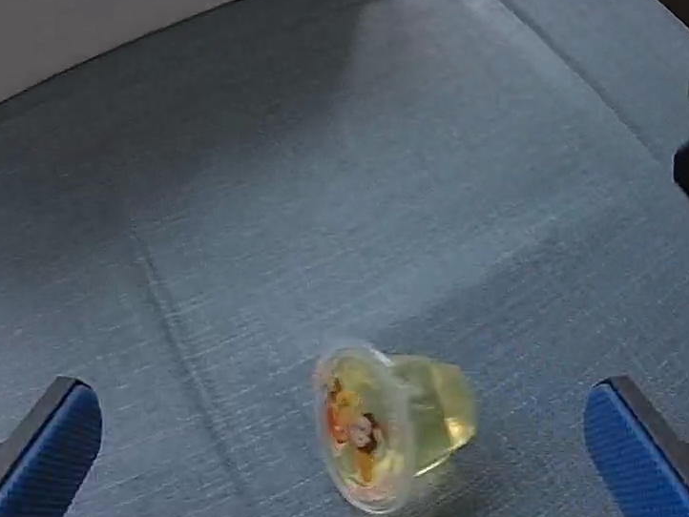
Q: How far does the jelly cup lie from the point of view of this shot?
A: 5.2 inches
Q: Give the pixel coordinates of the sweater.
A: I can't find the sweater in this picture.
